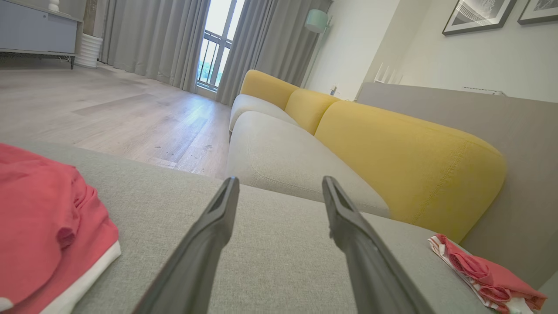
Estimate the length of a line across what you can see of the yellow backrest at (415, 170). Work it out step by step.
True span ≈ 110.6 cm
Opposite edges: (315, 133), (493, 199)
Span in the image = √((493 − 315)² + (199 − 133)²) = 190 px
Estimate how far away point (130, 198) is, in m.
0.27
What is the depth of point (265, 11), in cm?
311.3
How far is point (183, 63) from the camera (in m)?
3.19
